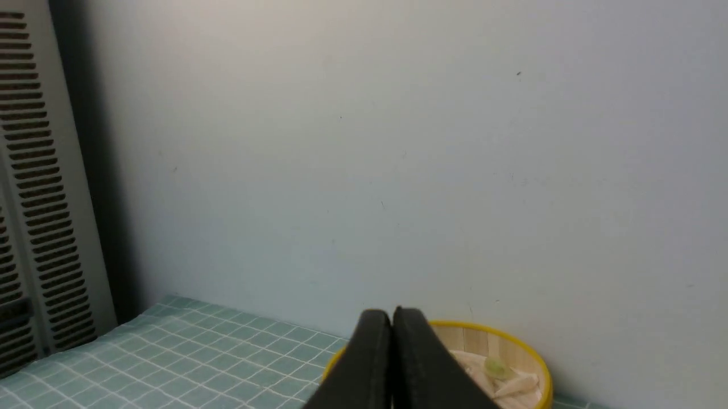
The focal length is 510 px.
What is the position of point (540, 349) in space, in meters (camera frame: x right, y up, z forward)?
(0.211, -0.173, 0.661)

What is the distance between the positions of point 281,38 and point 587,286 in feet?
1.777

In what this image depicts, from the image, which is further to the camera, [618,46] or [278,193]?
[278,193]

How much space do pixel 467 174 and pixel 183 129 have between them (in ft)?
1.849

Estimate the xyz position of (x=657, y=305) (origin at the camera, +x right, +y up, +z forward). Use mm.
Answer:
(308, -101, 565)

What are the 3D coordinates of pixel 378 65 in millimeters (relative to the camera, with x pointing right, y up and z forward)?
(4, 196, 683)

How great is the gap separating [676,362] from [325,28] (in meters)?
0.598

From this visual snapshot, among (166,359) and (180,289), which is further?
(180,289)

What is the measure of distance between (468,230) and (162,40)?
645mm

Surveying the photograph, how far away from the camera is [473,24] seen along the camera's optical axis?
597 millimetres

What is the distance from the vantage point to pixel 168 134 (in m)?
0.980

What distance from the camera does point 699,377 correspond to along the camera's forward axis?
0.558 meters

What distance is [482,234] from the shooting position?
0.664 m

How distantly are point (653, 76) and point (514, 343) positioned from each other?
0.345 metres

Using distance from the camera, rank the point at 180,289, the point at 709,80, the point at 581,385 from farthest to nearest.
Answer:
the point at 180,289, the point at 581,385, the point at 709,80

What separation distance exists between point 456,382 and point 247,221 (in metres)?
0.871

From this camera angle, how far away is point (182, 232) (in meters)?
1.040

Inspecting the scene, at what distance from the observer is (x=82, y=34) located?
3.475 ft

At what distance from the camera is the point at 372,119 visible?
71.1 centimetres

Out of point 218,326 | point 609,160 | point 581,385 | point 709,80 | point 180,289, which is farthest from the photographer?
point 180,289

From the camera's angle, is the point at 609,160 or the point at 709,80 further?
the point at 609,160

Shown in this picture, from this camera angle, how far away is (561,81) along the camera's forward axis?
56.1 centimetres

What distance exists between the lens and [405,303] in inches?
30.33
